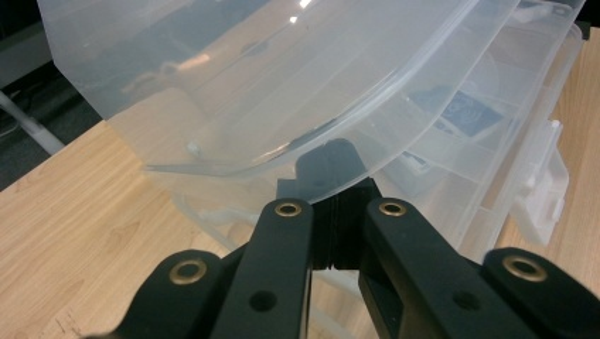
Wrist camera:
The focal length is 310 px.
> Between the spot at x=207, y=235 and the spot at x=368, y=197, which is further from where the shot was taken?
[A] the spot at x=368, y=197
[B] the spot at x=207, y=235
B
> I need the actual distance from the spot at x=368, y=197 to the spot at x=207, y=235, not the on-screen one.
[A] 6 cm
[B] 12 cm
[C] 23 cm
C
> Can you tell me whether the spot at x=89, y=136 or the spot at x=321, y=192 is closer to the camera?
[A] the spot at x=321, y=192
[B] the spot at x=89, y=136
A
